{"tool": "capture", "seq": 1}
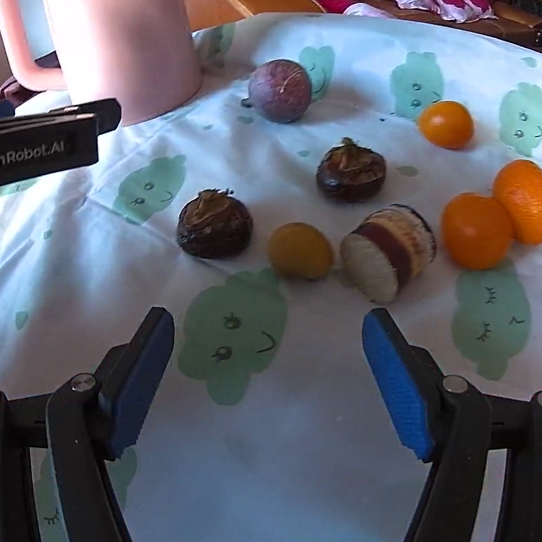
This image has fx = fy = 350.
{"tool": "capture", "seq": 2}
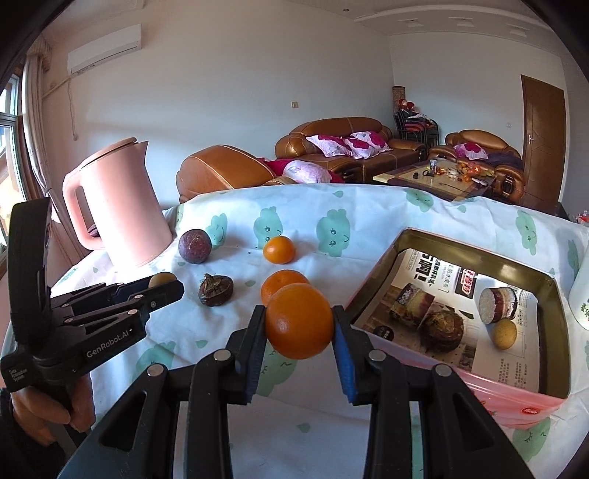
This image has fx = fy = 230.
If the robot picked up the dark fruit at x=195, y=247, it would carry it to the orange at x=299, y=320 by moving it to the right in the frame.
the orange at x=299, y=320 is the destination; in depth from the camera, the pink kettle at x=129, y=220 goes closer
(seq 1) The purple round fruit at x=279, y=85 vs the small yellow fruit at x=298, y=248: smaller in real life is the small yellow fruit.
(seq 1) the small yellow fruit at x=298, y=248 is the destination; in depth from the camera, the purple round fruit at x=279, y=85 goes closer
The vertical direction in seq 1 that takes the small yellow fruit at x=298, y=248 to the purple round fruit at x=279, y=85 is up.
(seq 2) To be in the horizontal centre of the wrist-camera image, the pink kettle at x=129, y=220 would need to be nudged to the right.
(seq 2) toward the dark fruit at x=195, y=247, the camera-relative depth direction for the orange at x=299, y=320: farther
